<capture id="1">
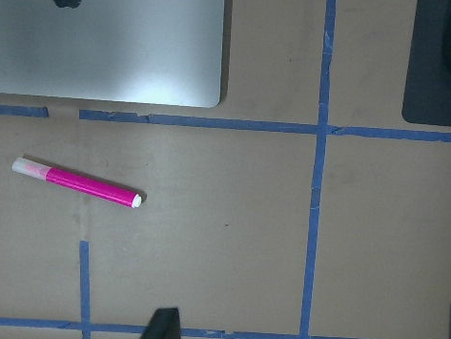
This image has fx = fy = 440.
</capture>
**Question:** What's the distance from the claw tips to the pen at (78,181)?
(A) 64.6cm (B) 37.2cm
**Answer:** B

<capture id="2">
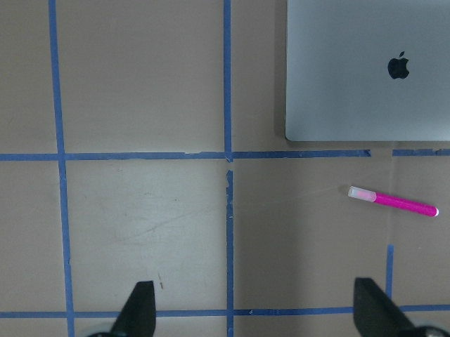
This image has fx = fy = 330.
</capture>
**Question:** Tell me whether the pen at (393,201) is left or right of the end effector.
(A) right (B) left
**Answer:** A

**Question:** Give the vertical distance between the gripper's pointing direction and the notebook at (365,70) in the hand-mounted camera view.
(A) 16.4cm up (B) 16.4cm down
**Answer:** A

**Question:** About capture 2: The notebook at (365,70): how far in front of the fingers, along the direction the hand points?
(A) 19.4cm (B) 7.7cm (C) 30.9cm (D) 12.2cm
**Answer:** C

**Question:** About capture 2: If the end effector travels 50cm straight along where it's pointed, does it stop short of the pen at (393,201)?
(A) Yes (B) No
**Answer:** B

